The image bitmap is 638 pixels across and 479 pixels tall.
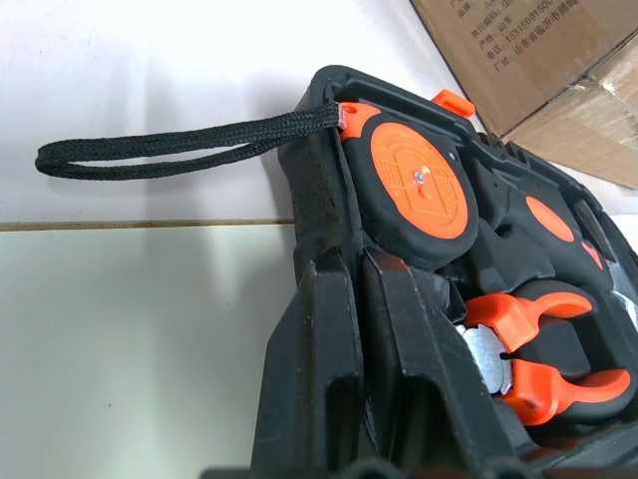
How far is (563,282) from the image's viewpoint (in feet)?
0.511

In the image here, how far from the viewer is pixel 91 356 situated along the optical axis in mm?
91

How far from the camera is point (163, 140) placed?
0.331 feet

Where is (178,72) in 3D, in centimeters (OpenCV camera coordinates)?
(-5.4, -6.4, 15.0)

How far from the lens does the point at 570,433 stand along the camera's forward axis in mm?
120

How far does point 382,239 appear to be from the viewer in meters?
0.111

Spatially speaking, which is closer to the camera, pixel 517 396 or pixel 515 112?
pixel 517 396

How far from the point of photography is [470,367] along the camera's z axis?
0.061 meters

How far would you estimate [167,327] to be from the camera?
0.103m

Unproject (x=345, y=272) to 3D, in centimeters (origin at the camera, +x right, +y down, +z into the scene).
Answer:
(0.5, 0.6, 7.7)

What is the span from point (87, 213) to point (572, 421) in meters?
0.156

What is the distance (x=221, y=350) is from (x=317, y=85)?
86 millimetres

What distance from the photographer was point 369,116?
0.420 ft

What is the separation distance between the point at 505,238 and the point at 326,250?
0.090 meters

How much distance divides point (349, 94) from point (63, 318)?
0.363ft

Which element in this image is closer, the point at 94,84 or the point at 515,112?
the point at 94,84

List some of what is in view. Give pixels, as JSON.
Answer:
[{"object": "black cord strap", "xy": [179, 150]}]

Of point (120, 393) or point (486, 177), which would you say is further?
point (486, 177)
